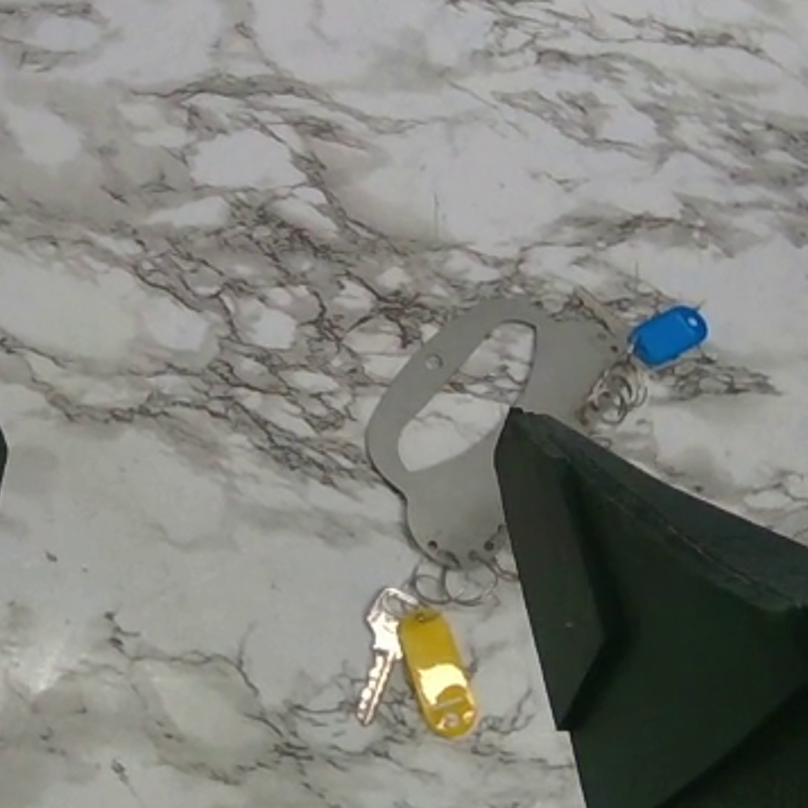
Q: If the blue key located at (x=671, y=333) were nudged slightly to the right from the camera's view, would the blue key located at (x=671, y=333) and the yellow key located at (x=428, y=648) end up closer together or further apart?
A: further apart
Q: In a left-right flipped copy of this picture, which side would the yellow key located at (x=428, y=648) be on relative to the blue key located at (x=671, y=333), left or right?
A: right
